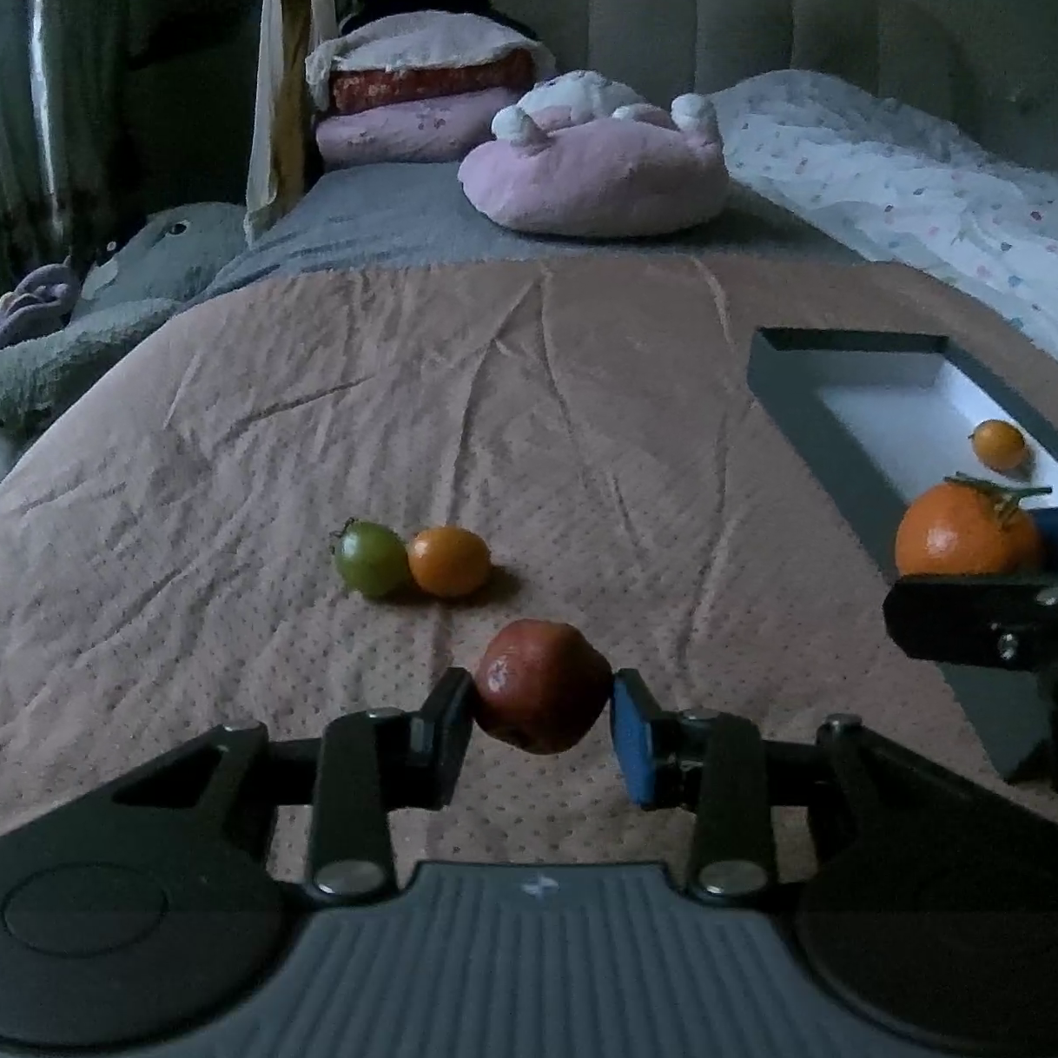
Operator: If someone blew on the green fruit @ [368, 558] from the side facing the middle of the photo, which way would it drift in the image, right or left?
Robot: left
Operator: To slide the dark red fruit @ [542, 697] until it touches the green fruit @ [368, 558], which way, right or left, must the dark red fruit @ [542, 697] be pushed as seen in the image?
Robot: left
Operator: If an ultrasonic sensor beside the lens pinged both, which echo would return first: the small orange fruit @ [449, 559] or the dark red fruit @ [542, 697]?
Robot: the dark red fruit
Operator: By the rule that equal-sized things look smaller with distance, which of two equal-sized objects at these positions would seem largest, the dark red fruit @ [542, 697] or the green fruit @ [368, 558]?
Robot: the dark red fruit
